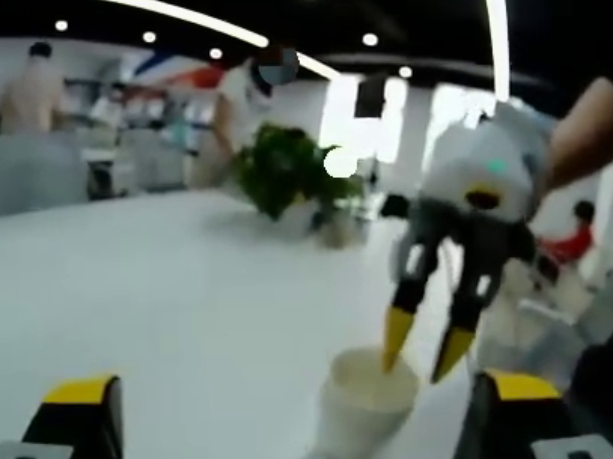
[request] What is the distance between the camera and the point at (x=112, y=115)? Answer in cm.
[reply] 391.5 centimetres.
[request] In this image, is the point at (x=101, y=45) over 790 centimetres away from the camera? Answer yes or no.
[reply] No.
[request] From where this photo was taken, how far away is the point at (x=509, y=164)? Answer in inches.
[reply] 6.4 inches.
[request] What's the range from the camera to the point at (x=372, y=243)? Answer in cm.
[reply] 97.6 centimetres.
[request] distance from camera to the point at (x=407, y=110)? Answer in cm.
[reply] 483.7 centimetres.
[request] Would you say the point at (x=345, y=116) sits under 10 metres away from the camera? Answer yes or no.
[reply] Yes.
